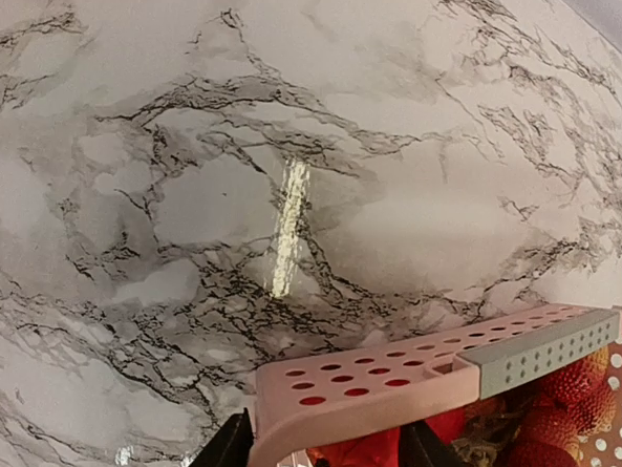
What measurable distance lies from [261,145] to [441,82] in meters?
0.109

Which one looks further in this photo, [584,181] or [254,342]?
[584,181]

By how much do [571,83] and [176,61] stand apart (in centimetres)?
27.9

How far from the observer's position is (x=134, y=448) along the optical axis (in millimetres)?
136

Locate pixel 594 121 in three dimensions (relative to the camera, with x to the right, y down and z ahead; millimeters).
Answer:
(232, -95, 217)

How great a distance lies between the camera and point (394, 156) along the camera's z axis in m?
0.171

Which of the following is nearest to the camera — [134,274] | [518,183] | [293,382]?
[293,382]

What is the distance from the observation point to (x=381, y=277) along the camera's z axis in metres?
0.167

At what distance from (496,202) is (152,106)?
0.619 ft

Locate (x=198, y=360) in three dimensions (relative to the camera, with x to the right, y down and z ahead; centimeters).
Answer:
(-5.1, 5.6, 14.6)

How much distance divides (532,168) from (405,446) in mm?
188

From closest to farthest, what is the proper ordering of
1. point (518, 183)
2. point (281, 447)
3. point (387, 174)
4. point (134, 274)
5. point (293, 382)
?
point (281, 447) → point (293, 382) → point (134, 274) → point (387, 174) → point (518, 183)

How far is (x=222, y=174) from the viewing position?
151 millimetres

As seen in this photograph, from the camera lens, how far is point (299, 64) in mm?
161

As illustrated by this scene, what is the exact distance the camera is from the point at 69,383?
0.429 feet

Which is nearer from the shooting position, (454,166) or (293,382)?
(293,382)

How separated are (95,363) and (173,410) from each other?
42mm

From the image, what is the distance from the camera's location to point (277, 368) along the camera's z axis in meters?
0.140

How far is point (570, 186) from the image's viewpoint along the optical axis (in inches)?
8.03

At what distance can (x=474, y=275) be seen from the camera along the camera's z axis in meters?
0.180

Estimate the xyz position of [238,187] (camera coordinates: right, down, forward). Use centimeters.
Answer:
(-3.2, -2.0, 15.3)

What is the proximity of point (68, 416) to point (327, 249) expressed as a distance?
154 millimetres

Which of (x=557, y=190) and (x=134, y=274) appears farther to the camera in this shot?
(x=557, y=190)
